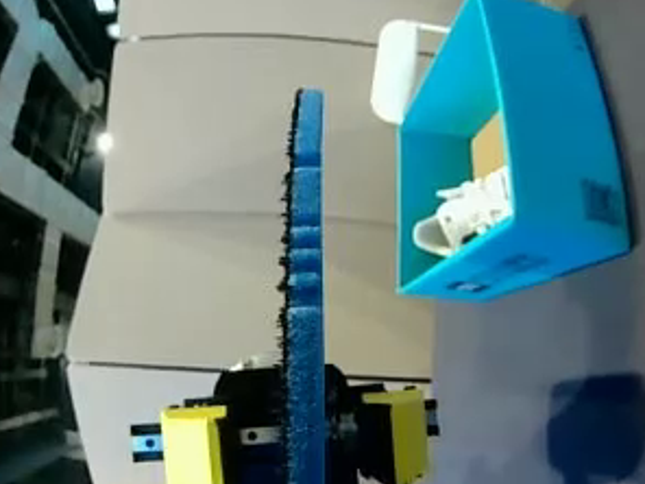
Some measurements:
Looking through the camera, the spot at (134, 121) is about 1.85 m away.
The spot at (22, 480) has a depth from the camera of 3.99 m.
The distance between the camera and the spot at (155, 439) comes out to 0.18 m.
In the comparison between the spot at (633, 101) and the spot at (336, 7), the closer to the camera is the spot at (633, 101).
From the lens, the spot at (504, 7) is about 0.44 m away.
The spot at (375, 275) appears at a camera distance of 1.83 m.
